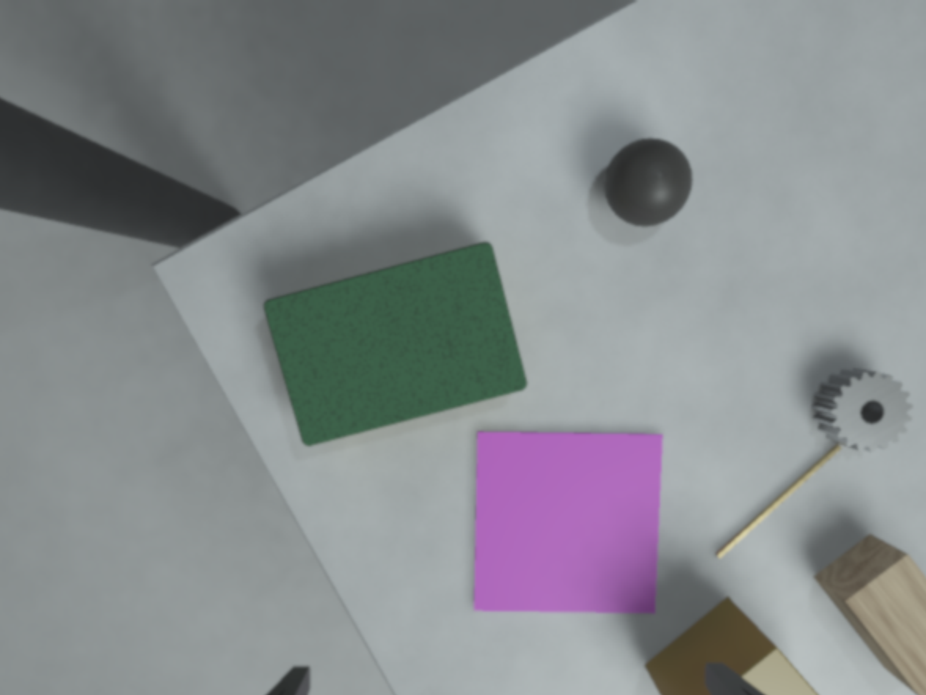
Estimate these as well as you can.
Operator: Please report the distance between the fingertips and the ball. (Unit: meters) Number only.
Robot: 0.234
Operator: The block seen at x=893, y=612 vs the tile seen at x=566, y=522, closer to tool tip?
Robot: tile
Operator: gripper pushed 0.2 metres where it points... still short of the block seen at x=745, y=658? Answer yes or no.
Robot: No
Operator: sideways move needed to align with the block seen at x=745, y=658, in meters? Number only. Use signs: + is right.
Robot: 0.121
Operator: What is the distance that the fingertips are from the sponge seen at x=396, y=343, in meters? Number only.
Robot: 0.200
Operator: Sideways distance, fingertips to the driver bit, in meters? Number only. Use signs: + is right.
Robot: 0.154
